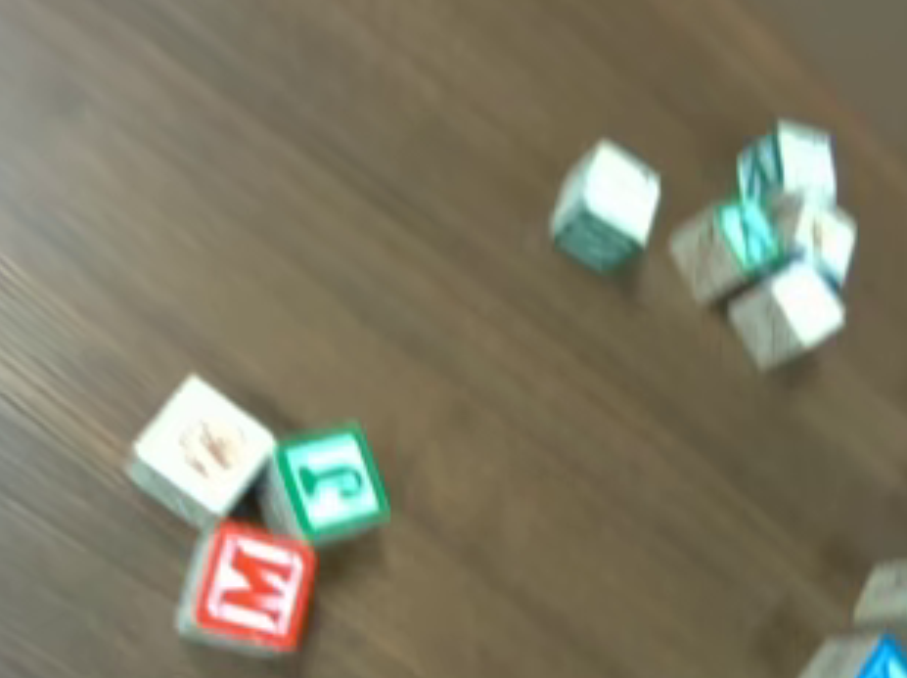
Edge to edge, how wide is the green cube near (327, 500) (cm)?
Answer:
3.7
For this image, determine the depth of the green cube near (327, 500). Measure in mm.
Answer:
286
